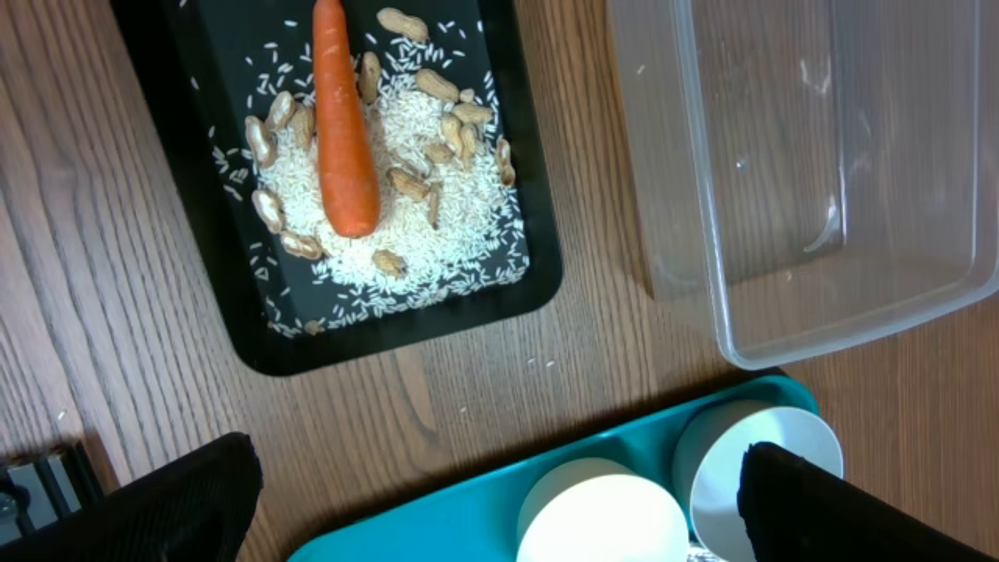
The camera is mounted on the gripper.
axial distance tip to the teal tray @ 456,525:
0.172 meters
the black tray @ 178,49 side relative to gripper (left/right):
left
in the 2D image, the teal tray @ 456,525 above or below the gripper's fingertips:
below
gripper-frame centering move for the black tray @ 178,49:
left by 0.172 meters, up by 0.066 meters
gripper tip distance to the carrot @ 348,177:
0.210 meters
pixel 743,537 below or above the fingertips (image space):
below
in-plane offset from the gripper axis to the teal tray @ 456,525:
left by 0.031 meters, down by 0.236 meters
